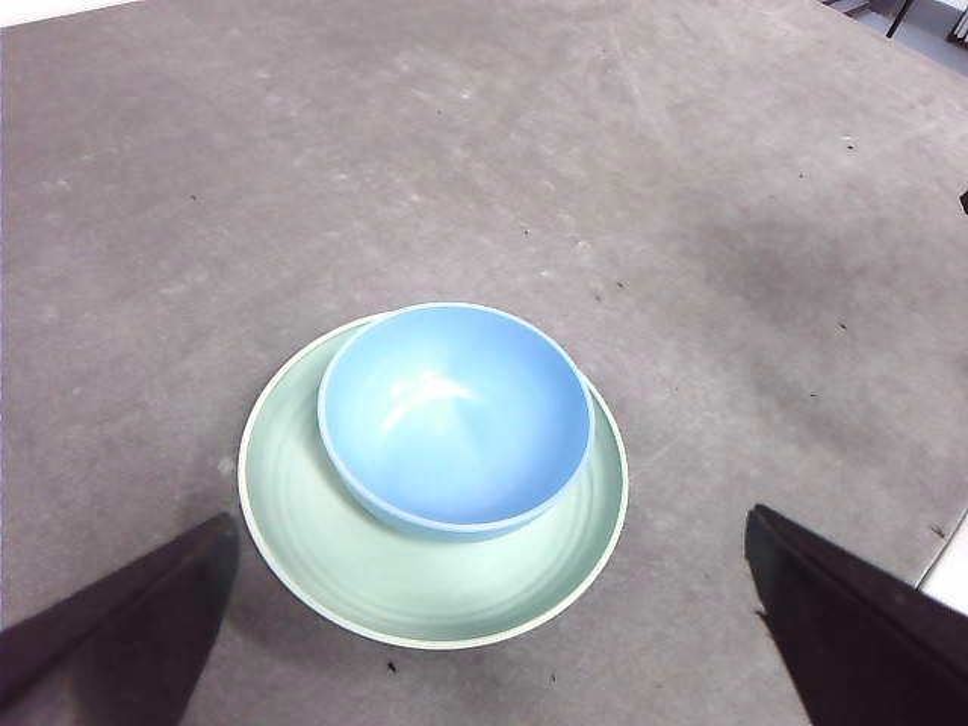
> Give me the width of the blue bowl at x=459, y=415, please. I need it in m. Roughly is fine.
0.13 meters, roughly.
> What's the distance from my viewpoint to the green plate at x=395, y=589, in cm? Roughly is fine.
About 32 centimeters from the camera.
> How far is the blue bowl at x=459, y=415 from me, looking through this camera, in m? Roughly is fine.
It's about 0.40 meters away.
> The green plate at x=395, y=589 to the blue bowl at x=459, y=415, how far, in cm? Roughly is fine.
That's roughly 11 centimeters.
